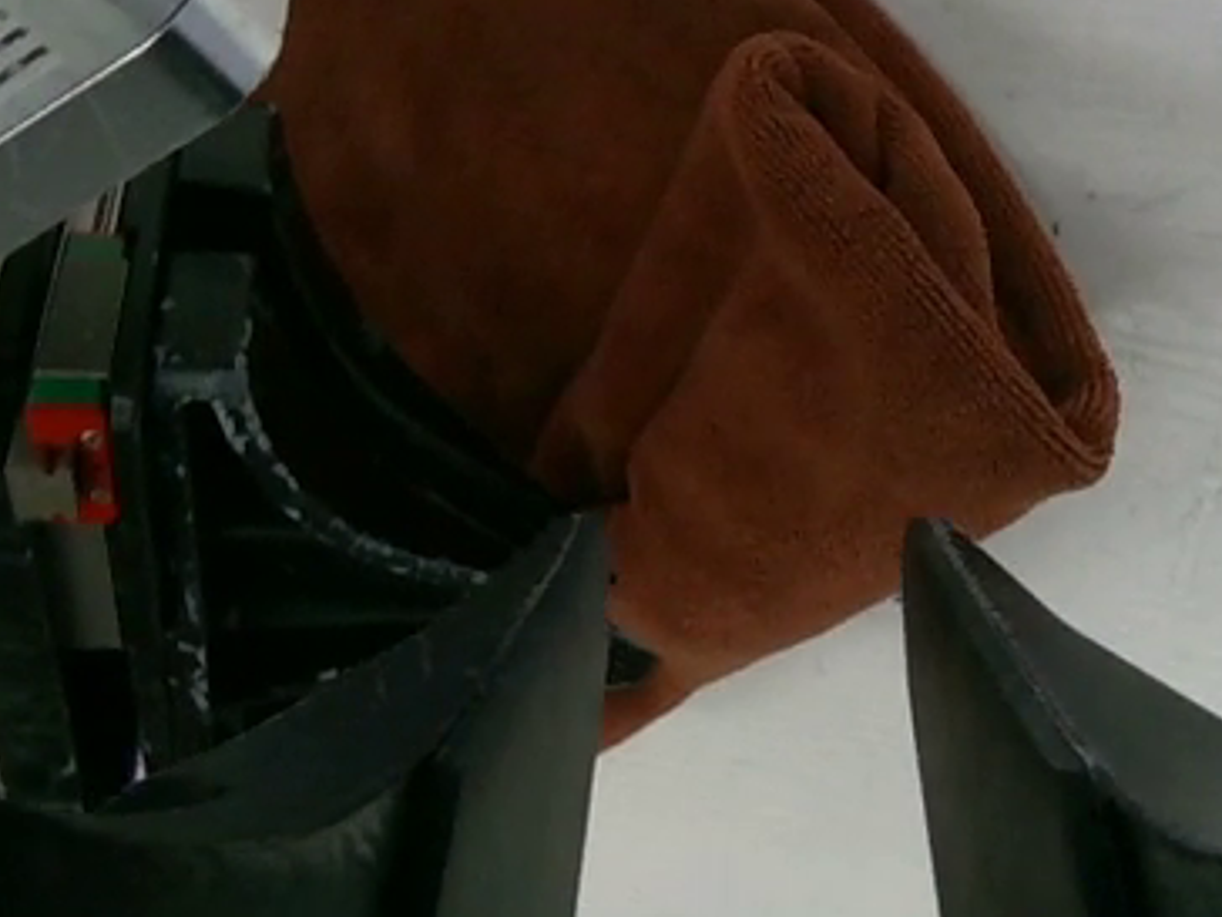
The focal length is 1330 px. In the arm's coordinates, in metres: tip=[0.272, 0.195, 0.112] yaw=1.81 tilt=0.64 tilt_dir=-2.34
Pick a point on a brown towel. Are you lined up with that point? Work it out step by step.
Brown towel: at (639, 176)
Going straight down, the gripper lands at: (887, 398)
Error right in the image ≈ -0.056 m
Error up in the image ≈ 0.024 m
Image right, in the arm's axes = (cos(yaw), sin(yaw)) = (cos(1.81), sin(1.81)) = (-0.237, 0.972)
Image up, in the arm's axes = (-sin(yaw), cos(yaw)) = (-0.972, -0.237)
Move = error right · image right + error up · image up = -0.056 · (-0.237, 0.972) + 0.024 · (-0.972, -0.237) = (-0.010, -0.060) m
Target = tip + move = (0.272, 0.195) + (-0.010, -0.060) = (0.262, 0.135) m
Distance to move = √((-0.010)² + (-0.060)²) = 0.061 m
Lined up (within 0.02 m)? 0.061 ≥ 0.02, so no
